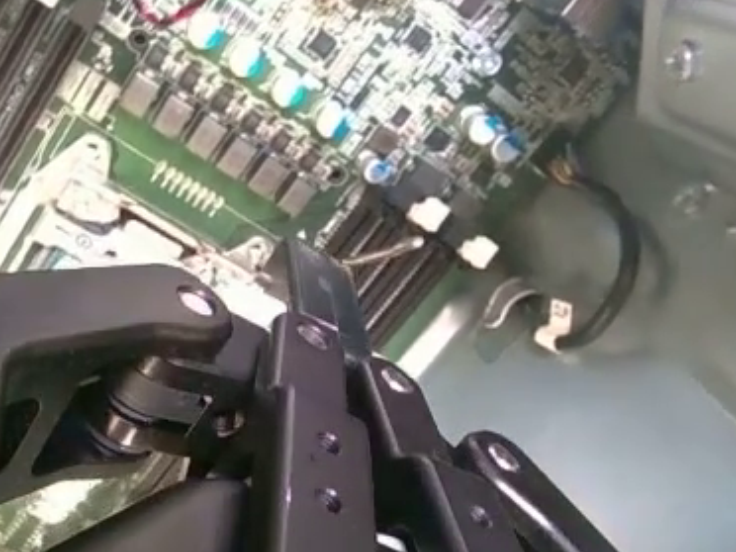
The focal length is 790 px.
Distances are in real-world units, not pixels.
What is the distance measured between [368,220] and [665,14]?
0.096 m

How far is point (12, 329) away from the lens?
81 millimetres

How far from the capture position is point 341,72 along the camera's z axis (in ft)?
0.710

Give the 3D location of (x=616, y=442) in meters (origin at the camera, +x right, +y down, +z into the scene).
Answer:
(0.058, 0.039, 0.189)

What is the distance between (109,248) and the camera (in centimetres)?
21.3

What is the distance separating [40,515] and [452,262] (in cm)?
16.5

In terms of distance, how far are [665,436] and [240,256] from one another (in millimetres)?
123

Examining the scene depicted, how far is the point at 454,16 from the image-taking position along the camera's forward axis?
8.57 inches

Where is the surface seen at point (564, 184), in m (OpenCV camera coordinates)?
(0.056, -0.026, 0.235)

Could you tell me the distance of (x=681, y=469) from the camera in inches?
6.77

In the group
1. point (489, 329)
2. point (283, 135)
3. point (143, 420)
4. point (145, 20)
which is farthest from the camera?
point (489, 329)

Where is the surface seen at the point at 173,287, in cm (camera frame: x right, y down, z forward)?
(-2.8, 0.2, 10.9)

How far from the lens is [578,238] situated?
8.86 inches

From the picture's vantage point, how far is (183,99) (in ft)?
0.673

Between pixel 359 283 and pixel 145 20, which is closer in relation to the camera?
pixel 145 20

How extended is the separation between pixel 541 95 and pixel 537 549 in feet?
0.516

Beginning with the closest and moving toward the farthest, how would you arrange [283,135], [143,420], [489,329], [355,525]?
[355,525], [143,420], [283,135], [489,329]

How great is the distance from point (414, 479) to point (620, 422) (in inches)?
4.22

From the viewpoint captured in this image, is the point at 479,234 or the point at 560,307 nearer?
the point at 560,307

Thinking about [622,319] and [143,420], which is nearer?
[143,420]

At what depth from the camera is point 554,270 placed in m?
0.229

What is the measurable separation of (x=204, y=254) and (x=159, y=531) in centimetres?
15.7

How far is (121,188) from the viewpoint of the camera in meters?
0.214
